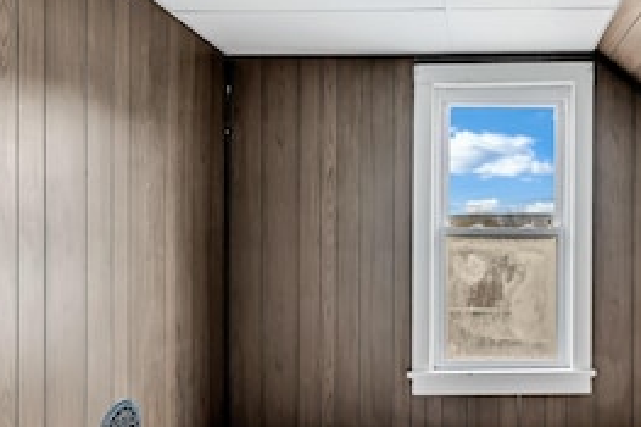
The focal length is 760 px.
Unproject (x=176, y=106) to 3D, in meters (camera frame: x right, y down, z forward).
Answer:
(-0.59, -0.46, 3.51)

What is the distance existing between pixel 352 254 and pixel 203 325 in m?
0.80

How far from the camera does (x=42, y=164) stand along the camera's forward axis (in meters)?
2.52

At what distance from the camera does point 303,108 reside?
4.01m

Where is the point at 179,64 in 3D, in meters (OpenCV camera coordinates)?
(-0.59, -0.65, 3.53)

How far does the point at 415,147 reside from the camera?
3863 mm

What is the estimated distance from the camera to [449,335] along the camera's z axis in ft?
12.8

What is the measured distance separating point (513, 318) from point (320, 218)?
1135 millimetres

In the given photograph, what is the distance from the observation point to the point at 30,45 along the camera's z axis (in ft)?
8.08

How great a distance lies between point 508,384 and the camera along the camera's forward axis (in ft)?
12.3

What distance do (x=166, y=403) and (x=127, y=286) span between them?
2.10 feet

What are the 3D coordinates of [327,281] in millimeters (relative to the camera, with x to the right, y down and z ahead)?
(60, 356, 3969)

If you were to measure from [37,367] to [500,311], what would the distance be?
7.43 feet

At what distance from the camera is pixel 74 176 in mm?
2693

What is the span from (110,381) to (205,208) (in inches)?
44.7

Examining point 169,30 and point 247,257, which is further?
point 247,257

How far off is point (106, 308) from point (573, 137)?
2329 millimetres

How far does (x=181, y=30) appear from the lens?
140 inches

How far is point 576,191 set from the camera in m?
3.74
